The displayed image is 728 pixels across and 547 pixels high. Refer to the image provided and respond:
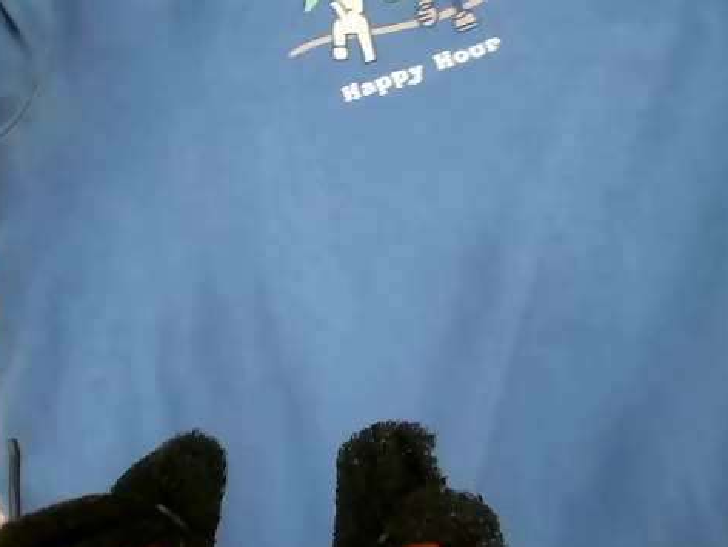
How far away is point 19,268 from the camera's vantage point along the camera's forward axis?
0.853ft

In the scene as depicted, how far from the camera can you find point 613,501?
20.3 centimetres

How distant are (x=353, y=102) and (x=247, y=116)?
5.7cm

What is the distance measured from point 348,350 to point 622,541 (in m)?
0.121

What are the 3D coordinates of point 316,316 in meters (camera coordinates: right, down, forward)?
(-0.022, 0.020, 0.237)

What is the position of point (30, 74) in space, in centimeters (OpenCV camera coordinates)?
(-20.0, -12.0, 29.5)

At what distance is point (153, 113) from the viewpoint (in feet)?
0.920

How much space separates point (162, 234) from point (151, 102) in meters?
0.082

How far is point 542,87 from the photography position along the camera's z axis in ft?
0.850

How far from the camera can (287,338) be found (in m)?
0.236

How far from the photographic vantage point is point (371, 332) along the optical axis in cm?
23.3

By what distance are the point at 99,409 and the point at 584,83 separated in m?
0.273

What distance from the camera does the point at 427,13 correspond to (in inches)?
10.97

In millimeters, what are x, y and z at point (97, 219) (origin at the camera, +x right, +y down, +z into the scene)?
(-141, -29, 264)

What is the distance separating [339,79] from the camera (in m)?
0.272

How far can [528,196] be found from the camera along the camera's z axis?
0.801ft

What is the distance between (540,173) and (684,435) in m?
0.119

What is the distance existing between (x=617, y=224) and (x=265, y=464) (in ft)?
0.595
